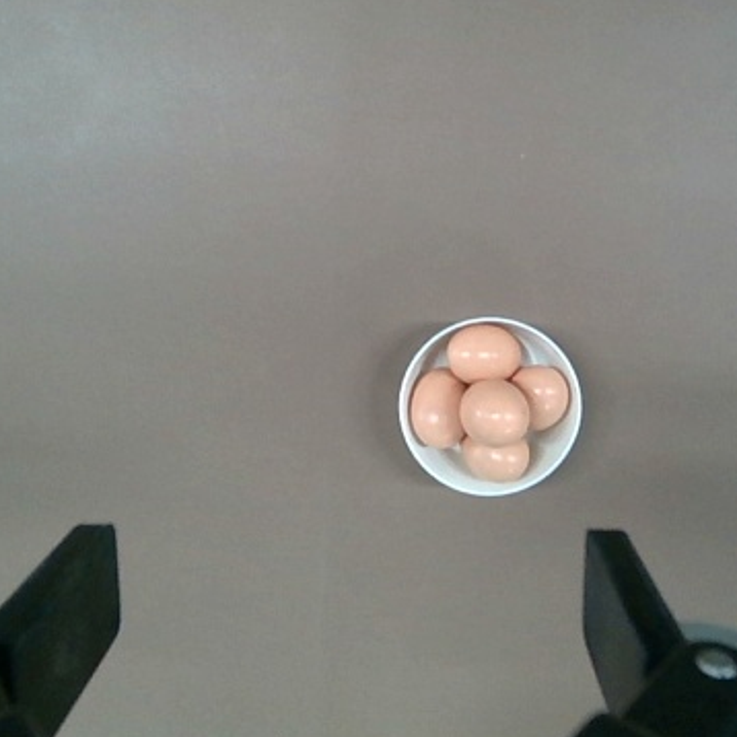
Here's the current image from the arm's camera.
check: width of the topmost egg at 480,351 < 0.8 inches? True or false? False
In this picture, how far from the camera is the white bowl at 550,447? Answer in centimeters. 53.1 centimeters, roughly.
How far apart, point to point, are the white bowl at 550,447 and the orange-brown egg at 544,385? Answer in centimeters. Around 4.6 centimeters.
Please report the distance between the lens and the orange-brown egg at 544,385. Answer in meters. The orange-brown egg at 544,385 sits about 0.518 meters away.
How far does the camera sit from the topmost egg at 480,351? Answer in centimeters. Approximately 51.4 centimeters.
